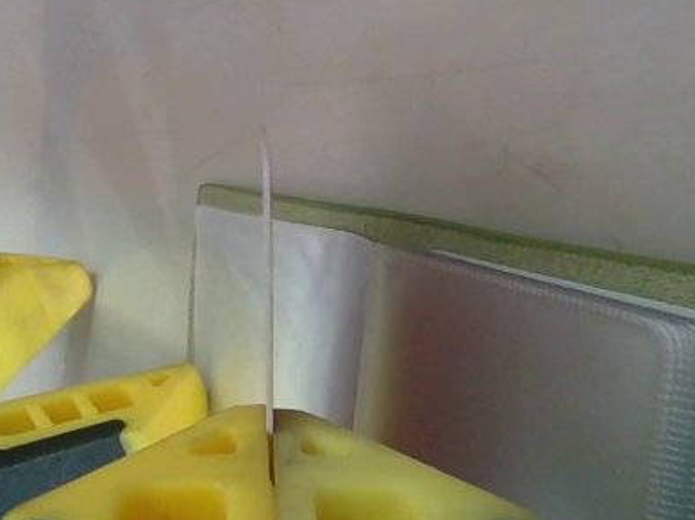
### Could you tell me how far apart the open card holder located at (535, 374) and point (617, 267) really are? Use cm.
2.3 cm

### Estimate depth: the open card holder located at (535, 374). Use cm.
12.3 cm

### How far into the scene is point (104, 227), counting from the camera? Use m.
0.252 m

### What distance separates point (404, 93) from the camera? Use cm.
14.3 cm

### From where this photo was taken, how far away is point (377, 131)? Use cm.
14.9 cm

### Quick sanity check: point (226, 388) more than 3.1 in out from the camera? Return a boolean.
True

